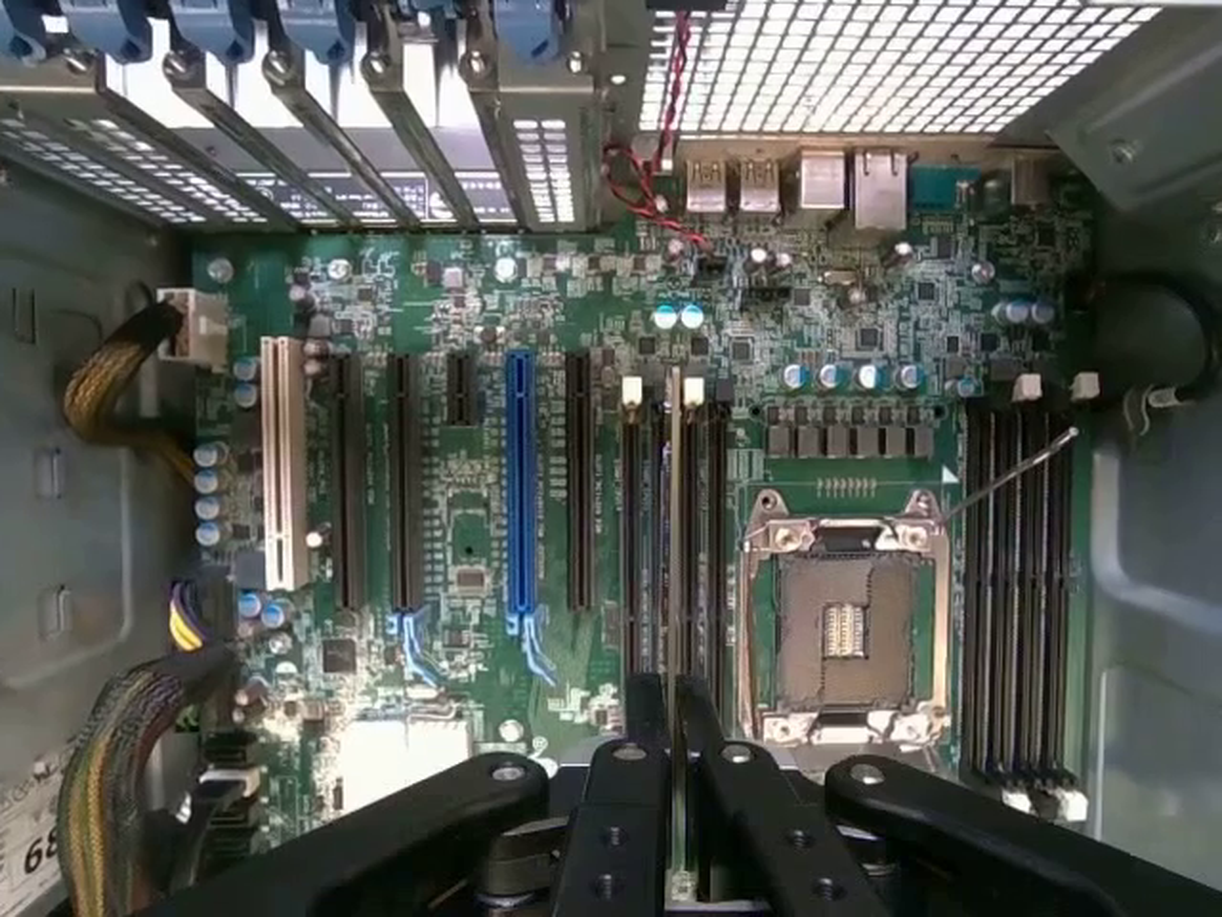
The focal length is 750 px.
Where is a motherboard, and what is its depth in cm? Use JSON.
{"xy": [516, 472], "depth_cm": 26.1}
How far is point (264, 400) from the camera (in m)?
0.251
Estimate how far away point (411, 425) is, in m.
0.263
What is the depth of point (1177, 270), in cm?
23.1
